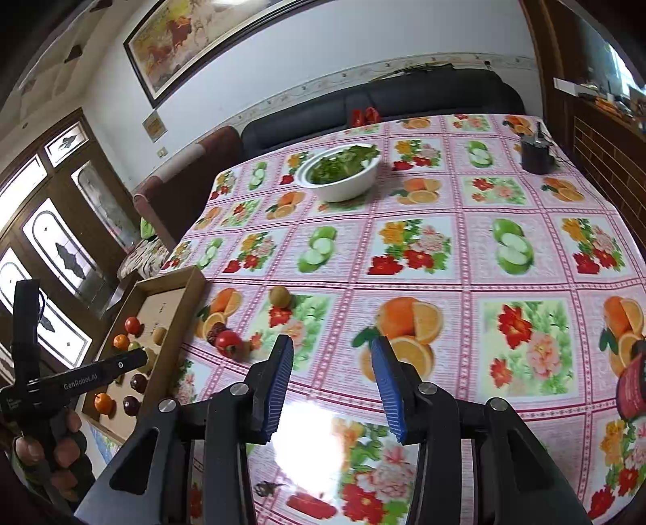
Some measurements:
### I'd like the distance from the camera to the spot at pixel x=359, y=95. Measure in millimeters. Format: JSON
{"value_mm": 1150}

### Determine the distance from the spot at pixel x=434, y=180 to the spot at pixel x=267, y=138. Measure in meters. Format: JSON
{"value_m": 1.478}

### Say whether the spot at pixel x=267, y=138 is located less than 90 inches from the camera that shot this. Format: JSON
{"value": true}

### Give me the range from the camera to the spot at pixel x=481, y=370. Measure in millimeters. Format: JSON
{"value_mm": 164}

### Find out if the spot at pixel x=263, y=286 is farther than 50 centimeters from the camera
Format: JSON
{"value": false}

